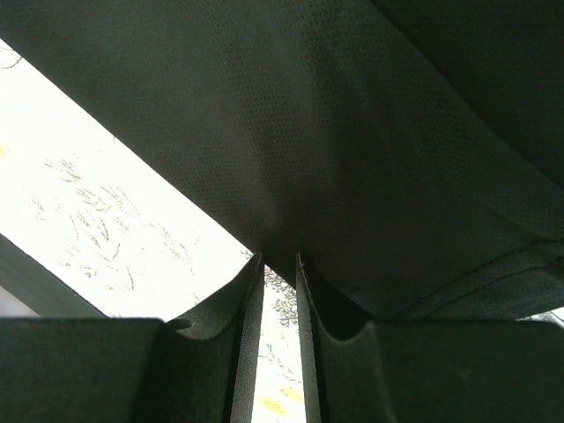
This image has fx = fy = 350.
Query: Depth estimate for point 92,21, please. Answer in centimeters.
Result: about 12.4 cm
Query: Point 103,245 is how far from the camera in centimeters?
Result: about 22.4 cm
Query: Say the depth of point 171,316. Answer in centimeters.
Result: about 24.6 cm
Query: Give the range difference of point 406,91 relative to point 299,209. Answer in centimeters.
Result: about -4.3 cm
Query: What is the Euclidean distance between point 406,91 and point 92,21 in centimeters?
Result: about 11.3 cm
